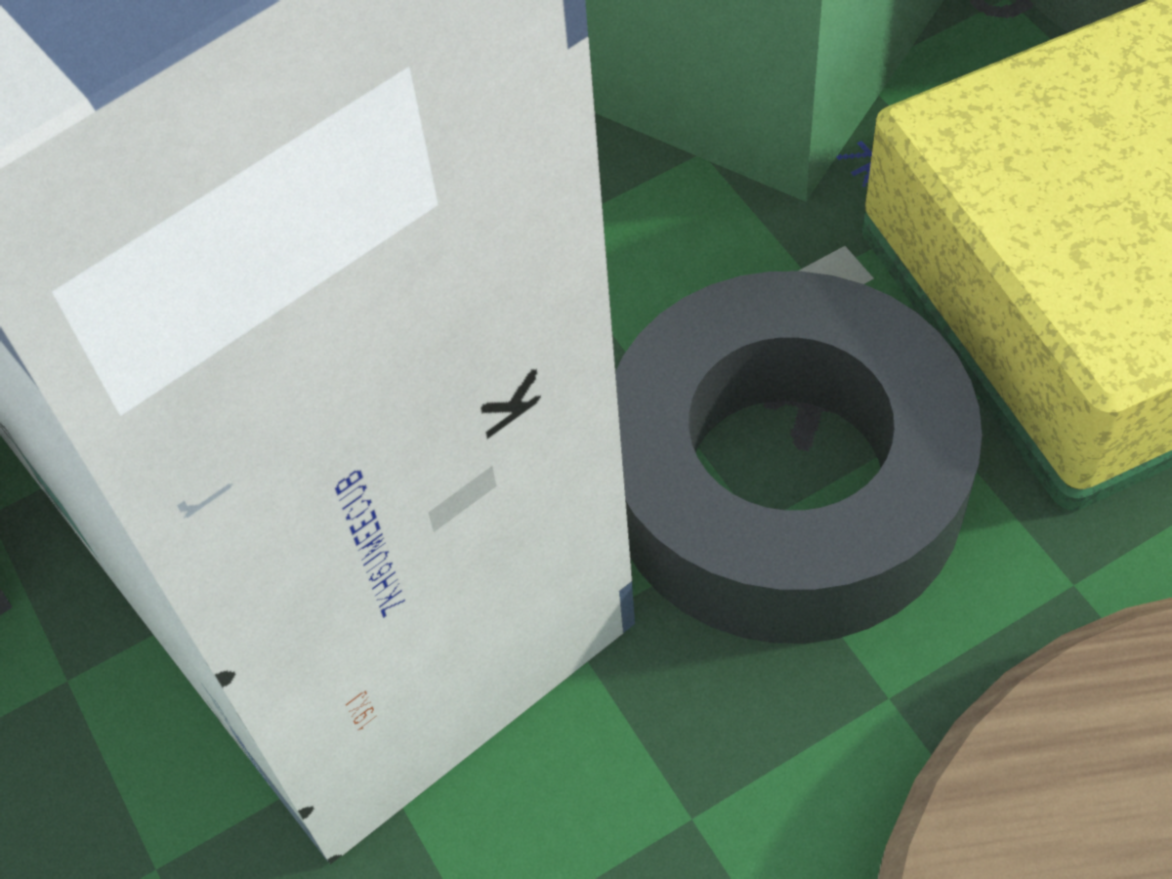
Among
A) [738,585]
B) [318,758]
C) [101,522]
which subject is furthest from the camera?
[738,585]

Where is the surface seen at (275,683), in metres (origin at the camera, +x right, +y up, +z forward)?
(-0.037, -0.029, 0.201)

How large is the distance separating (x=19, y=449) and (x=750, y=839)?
0.127 m

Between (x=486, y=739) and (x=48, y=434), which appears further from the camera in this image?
(x=486, y=739)

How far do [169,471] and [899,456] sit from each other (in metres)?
0.133

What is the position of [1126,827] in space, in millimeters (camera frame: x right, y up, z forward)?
(74, -53, 232)

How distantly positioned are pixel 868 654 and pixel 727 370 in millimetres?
51

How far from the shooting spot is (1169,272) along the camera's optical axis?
25.8 cm

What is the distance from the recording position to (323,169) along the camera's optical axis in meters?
0.146

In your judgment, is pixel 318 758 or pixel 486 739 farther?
pixel 486 739

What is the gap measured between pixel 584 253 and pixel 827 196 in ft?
0.451

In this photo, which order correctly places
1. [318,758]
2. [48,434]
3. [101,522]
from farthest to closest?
[318,758] > [101,522] > [48,434]

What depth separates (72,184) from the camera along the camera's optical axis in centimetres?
12.8

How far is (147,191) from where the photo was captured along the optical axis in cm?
13.4

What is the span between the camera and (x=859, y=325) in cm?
27.3

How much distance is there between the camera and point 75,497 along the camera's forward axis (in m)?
0.205

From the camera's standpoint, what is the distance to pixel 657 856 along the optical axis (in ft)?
0.815

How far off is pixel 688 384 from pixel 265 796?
0.300ft

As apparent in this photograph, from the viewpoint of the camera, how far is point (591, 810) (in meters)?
0.253

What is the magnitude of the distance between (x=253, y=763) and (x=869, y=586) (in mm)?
97

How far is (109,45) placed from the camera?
12.7cm

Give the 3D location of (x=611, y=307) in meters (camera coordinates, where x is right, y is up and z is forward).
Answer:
(0.005, 0.024, 0.301)

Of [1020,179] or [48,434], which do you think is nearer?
[48,434]
